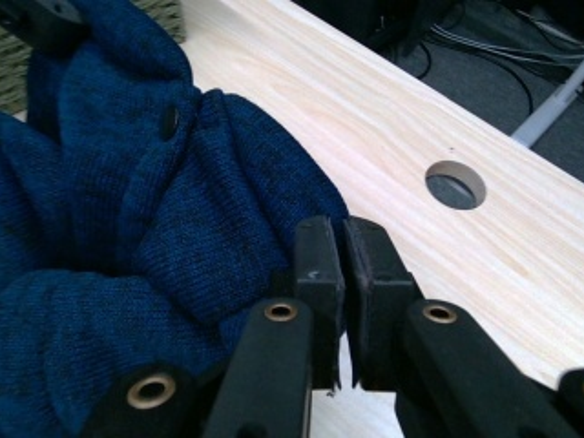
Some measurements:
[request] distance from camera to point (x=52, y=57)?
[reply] 0.154 m
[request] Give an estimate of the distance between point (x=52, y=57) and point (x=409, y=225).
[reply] 0.238 m
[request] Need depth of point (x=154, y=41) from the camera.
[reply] 0.138 m
